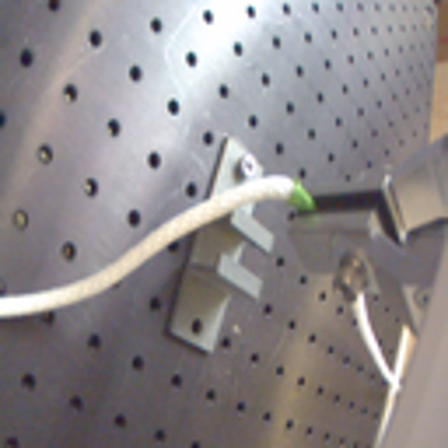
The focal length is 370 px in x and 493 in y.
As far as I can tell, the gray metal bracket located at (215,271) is 17 centimetres from the camera.
